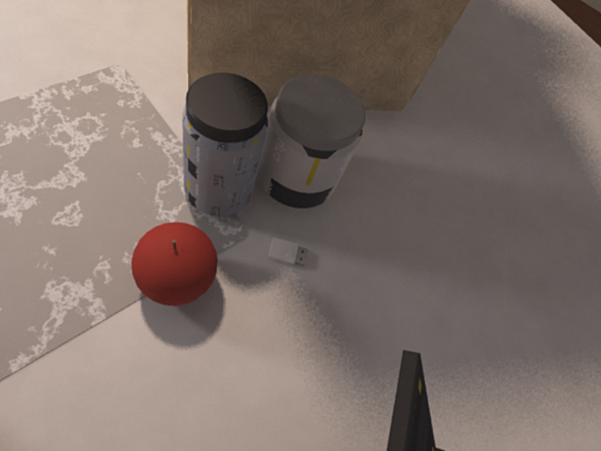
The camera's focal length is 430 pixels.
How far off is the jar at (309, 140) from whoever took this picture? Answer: The image puts the jar at (309, 140) at a depth of 36.9 centimeters.
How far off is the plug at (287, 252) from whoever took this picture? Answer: The image puts the plug at (287, 252) at a depth of 42.8 centimeters.
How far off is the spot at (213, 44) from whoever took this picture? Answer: The image puts the spot at (213, 44) at a depth of 43.6 centimeters.
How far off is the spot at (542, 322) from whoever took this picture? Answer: The image puts the spot at (542, 322) at a depth of 46.3 centimeters.
